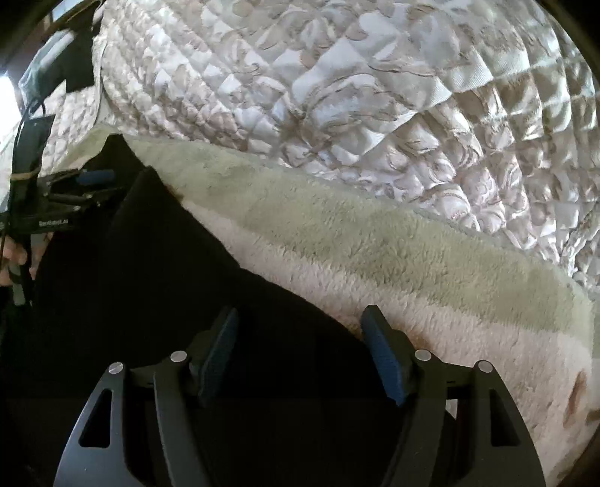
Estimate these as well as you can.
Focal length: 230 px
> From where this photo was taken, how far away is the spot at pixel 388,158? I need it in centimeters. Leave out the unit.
17.1
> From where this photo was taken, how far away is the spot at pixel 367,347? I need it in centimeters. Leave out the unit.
10.1
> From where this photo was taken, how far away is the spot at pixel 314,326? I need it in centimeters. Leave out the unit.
11.3
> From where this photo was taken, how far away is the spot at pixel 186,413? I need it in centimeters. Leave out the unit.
4.6
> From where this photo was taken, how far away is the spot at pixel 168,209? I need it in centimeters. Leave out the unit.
15.8
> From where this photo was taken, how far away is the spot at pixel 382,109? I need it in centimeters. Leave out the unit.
13.4
